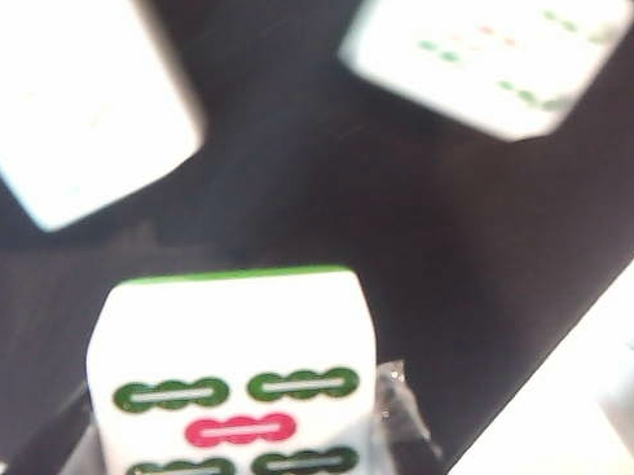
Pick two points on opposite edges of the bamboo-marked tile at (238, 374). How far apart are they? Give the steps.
Physical size ≈ 4.6 cm
Endpoints: (88, 380), (377, 369)
Apparent size = √((377 - 88)² + (380 - 369)²) = 289 px
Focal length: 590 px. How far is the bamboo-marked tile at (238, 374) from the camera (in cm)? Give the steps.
Depth = focal length · physical size / apparent size = 590 · 4.6 / 289 = 9.4 cm
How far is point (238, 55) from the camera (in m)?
0.144
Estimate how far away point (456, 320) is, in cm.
18.2
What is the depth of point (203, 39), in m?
0.142
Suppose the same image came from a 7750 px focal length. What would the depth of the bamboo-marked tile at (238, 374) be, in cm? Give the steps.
Depth = focal length · physical size / apparent size = 7750 · 4.6 / 289 = 123.4 cm
